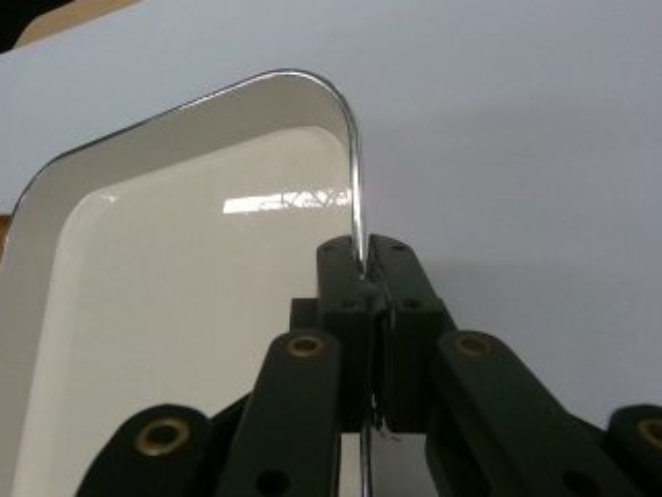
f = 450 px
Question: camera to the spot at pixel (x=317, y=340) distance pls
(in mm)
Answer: 75 mm

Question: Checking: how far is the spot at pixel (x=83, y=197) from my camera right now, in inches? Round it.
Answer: 9 in

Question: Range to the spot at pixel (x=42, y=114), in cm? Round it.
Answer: 41 cm

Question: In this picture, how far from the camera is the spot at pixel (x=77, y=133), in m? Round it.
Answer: 0.36 m

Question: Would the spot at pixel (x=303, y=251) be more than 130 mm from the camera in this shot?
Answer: yes

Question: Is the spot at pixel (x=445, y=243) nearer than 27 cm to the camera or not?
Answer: yes

